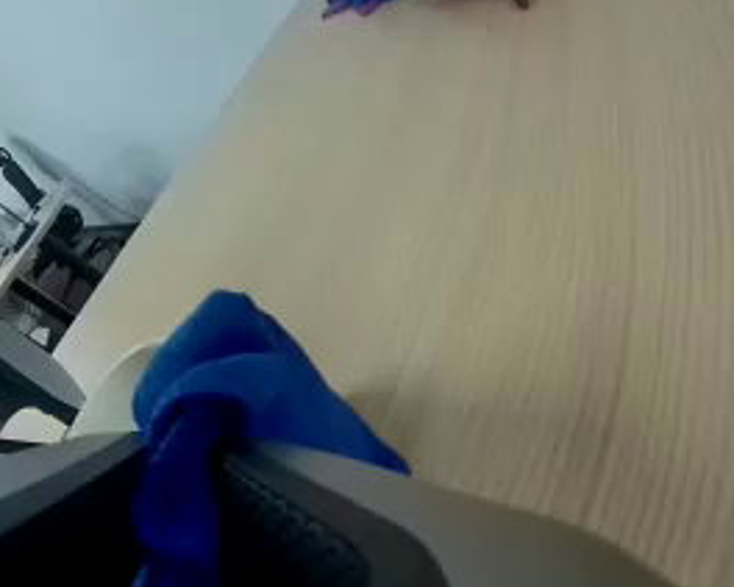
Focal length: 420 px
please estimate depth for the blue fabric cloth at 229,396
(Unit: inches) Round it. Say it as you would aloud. four inches
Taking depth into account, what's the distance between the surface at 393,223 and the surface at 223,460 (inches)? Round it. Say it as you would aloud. eight inches
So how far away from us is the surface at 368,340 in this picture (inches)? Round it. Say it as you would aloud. nine inches
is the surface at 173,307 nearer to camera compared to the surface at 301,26 yep
